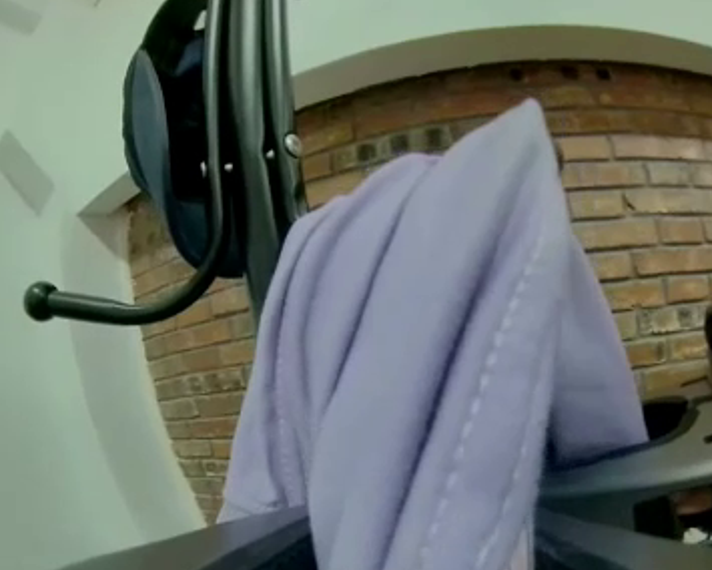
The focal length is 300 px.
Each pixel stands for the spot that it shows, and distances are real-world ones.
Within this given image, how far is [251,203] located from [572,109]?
0.63 metres

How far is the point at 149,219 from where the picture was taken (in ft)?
2.58

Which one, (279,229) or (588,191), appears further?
(588,191)

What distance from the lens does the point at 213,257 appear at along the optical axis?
0.512 feet

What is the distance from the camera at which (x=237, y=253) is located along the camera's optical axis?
16.6 cm

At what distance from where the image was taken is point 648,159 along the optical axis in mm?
426

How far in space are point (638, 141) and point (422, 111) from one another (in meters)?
0.42

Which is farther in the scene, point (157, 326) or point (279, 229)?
point (157, 326)

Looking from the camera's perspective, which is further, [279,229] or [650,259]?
[650,259]

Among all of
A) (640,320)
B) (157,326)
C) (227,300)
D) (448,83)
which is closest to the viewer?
(640,320)

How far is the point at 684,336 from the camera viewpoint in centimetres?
37.8

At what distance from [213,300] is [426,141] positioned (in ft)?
1.85

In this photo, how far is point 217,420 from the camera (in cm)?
69.3

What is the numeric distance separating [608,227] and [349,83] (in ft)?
1.75

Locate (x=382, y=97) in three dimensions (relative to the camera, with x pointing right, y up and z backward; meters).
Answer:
(0.042, 0.379, -0.589)

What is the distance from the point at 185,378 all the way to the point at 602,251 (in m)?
0.98

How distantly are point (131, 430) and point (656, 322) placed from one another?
4.100 feet

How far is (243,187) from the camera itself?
16.3cm

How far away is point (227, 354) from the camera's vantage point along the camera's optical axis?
2.240 feet

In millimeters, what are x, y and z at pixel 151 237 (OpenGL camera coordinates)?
(-552, 147, -782)

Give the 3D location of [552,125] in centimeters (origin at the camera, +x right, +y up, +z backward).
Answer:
(34.9, 32.0, -48.9)

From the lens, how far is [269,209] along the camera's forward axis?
16.0 centimetres

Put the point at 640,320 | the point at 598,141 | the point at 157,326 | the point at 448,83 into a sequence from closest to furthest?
the point at 640,320 < the point at 598,141 < the point at 448,83 < the point at 157,326
